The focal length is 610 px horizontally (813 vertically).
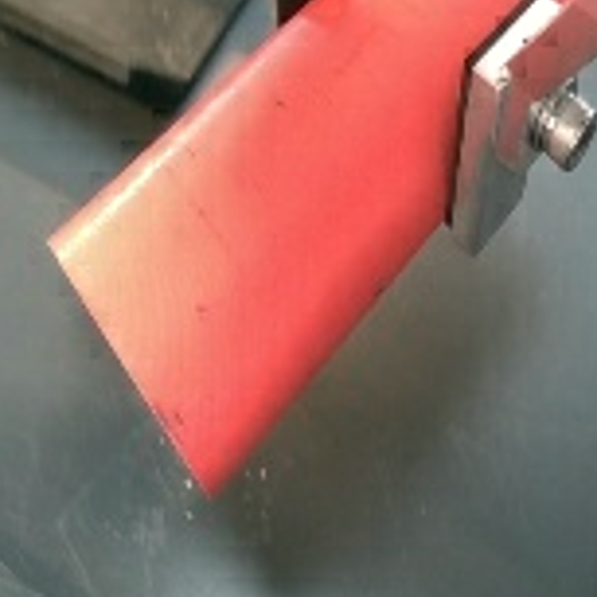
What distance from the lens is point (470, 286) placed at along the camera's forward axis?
0.226 m

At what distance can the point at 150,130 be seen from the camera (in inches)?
10.47

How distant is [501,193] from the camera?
0.443 ft

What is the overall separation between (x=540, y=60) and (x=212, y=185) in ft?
0.223

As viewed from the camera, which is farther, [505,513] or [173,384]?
[505,513]

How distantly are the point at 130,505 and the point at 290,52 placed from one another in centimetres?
12.7

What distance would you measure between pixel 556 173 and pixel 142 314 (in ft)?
0.616

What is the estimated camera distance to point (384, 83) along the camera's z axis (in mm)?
133

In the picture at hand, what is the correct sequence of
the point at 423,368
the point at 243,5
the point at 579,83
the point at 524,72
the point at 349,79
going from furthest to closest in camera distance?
the point at 243,5 > the point at 579,83 > the point at 423,368 > the point at 349,79 > the point at 524,72

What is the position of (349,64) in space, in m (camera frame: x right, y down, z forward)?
(0.012, -0.040, 0.134)

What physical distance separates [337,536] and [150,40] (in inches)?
7.16

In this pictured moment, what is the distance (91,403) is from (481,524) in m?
0.136

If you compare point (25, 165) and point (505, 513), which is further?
point (25, 165)

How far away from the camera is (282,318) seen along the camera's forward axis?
126 mm

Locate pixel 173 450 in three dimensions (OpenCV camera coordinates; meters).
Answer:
(-0.041, 0.038, 0.214)

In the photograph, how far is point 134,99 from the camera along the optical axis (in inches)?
10.75

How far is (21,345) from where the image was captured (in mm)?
233

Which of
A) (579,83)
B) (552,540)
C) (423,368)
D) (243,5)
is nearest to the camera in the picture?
(552,540)

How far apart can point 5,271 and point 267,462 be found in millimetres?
118

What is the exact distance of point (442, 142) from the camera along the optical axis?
0.138 meters

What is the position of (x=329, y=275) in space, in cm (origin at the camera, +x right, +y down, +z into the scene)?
(0.7, -0.4, 13.0)

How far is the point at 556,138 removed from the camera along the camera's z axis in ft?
0.375

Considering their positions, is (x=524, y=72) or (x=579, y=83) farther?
(x=579, y=83)
